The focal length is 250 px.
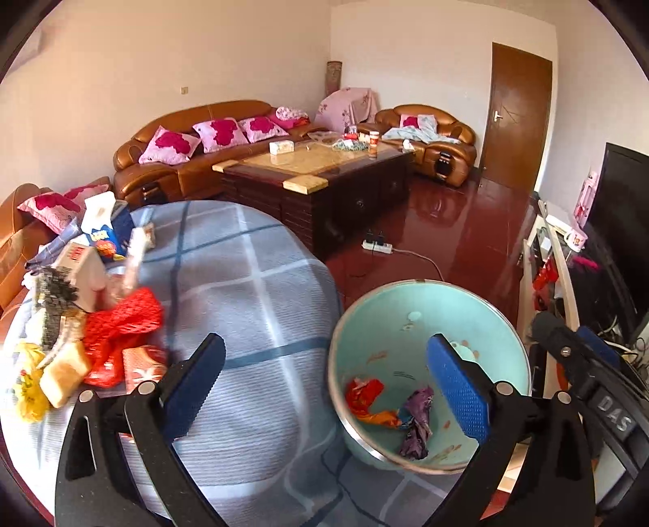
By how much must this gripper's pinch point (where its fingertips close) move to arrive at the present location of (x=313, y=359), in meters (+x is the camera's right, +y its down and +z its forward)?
(-0.009, 0.041, 0.064)

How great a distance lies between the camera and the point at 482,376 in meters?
0.069

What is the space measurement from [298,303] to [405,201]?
6.233ft

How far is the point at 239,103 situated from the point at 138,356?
3.037m

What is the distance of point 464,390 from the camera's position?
0.068 meters

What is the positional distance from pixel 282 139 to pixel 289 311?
2448mm

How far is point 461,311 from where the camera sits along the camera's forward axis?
0.933ft

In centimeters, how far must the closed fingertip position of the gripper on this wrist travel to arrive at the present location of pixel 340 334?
10.6

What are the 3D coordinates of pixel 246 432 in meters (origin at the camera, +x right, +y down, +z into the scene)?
(-0.055, 0.116, 0.141)

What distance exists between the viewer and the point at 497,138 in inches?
99.47

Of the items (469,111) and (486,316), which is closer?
(486,316)

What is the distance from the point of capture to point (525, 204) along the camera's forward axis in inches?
90.16

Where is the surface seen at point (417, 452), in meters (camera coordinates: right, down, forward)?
(0.133, 0.265, 0.267)

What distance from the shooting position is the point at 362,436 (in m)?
0.153

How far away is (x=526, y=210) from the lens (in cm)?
214.9

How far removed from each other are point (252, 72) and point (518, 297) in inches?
142.88

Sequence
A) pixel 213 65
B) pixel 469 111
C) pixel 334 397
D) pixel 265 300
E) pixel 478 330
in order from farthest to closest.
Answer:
1. pixel 469 111
2. pixel 213 65
3. pixel 478 330
4. pixel 265 300
5. pixel 334 397

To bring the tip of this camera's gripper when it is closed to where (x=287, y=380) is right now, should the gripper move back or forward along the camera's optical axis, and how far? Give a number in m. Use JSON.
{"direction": "forward", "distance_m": 0.046}

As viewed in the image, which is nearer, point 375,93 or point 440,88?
point 440,88

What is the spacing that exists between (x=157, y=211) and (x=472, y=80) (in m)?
3.843

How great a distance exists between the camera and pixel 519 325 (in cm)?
85.0

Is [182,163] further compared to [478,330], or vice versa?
[182,163]

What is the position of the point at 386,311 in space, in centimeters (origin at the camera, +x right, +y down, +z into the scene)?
(7.5, 5.5, 29.6)

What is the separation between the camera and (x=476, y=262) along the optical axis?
132.9cm

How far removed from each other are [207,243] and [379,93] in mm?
3996

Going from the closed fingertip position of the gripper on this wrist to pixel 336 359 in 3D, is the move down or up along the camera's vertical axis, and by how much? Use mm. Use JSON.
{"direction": "down", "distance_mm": 47}

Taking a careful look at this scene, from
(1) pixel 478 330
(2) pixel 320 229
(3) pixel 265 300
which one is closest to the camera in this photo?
(3) pixel 265 300
